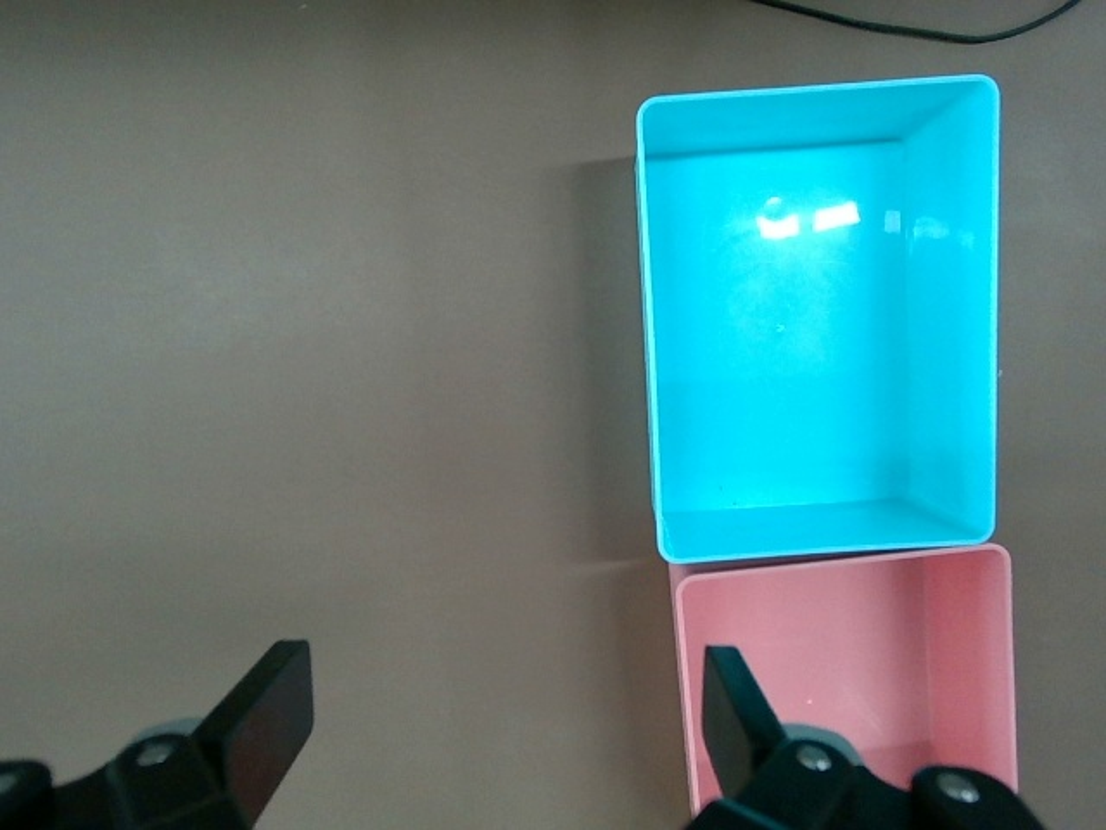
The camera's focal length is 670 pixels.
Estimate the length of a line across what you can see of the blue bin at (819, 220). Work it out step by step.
True size ≈ 32.0 cm
Edge pixels: (815, 87), (838, 550)
Size in the image = √((838 − 815)² + (550 − 87)²) = 464 px
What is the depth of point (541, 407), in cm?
56.3
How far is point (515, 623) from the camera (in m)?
0.58
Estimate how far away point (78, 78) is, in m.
0.54
